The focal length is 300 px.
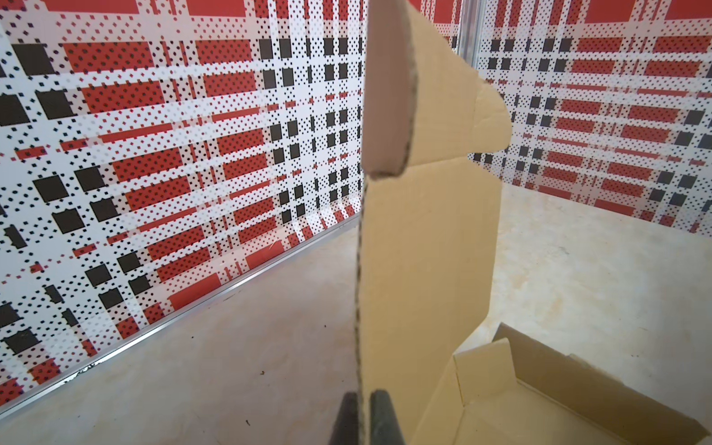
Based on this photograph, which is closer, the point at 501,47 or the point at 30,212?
the point at 30,212

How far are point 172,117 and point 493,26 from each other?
0.672 meters

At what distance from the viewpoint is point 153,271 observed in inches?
15.80

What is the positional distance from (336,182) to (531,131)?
46.5cm

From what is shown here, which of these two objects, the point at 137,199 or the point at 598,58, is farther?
the point at 598,58

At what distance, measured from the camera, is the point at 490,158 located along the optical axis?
78.2cm

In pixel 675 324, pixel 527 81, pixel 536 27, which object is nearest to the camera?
pixel 675 324

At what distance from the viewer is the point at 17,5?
25.8 cm

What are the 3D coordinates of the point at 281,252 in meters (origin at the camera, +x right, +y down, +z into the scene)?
(-0.130, 0.051, 0.540)

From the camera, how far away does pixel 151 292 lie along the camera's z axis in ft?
1.337

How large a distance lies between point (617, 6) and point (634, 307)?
49.7cm

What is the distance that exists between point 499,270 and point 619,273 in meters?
0.170

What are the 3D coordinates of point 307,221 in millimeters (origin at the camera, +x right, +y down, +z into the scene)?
(-89, -1, 573)

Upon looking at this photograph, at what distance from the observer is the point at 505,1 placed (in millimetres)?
652

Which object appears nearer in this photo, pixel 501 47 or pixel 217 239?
pixel 217 239

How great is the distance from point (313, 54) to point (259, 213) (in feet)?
0.788

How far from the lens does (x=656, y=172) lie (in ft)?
1.861

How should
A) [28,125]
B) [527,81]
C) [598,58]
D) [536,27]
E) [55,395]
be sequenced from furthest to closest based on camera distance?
[527,81] → [536,27] → [598,58] → [55,395] → [28,125]

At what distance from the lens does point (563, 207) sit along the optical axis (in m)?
0.597

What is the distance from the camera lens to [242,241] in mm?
487

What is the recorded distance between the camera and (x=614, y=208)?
632 mm

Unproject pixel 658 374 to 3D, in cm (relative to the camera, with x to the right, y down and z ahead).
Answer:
(30.7, 14.5, 29.3)

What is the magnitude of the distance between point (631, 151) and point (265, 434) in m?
0.758
